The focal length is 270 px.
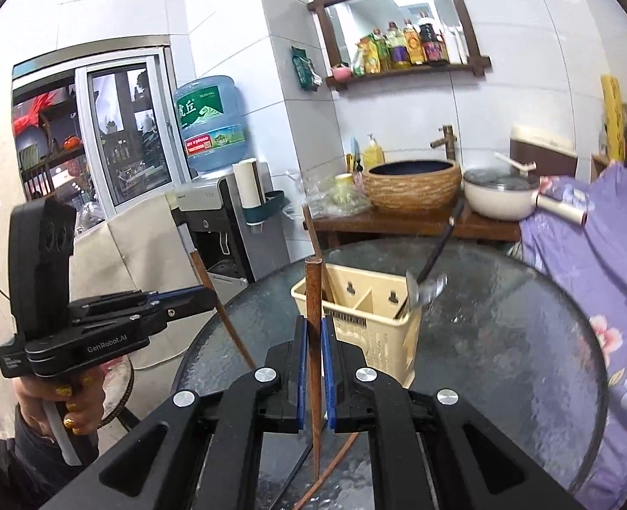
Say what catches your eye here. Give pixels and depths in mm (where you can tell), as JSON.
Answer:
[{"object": "water dispenser", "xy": [213, 217]}, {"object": "round glass table", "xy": [505, 364]}, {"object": "beige utensil holder", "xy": [364, 316], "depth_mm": 246}, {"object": "metal ladle", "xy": [426, 287], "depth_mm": 230}]

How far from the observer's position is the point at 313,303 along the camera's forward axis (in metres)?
0.120

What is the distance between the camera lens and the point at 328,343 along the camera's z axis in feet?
0.319

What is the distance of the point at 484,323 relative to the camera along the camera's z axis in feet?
1.224

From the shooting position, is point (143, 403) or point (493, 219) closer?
point (493, 219)

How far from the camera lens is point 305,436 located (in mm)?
280

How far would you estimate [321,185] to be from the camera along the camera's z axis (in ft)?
3.342

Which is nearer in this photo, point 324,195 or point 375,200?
point 375,200

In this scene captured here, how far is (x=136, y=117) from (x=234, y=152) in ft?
1.825

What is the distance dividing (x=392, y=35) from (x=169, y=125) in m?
1.081

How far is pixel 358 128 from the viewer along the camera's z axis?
1.184m

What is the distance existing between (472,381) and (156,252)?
1159mm

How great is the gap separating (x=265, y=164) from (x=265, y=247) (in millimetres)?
355

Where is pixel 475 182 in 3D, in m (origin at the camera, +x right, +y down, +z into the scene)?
(0.501, -0.224, 0.689)

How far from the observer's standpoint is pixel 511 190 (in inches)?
23.37

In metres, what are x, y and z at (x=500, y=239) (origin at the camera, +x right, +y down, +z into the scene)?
(0.568, -0.046, 0.660)

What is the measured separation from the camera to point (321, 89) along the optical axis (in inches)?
42.40
